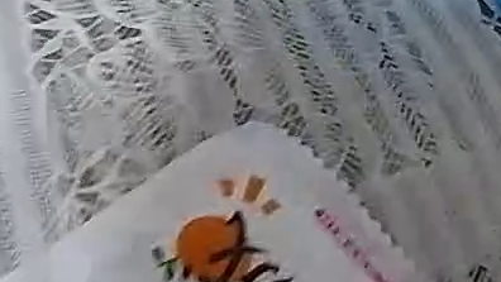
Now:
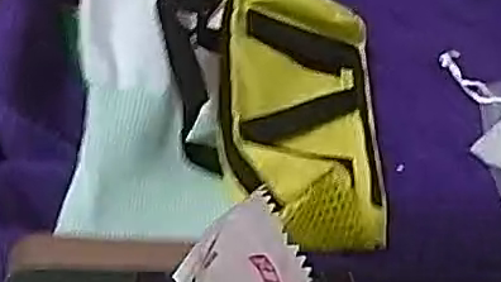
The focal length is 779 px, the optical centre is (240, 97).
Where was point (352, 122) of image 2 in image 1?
out of view
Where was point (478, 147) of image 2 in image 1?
out of view
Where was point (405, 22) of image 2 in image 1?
out of view
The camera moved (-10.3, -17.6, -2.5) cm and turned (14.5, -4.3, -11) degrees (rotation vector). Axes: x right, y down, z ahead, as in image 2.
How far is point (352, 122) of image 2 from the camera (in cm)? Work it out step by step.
In image 1: out of view, so can't triangulate
Depth ≈ 30.0 cm
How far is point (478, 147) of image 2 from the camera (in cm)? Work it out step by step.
In image 1: out of view, so can't triangulate
Depth ≈ 32.3 cm
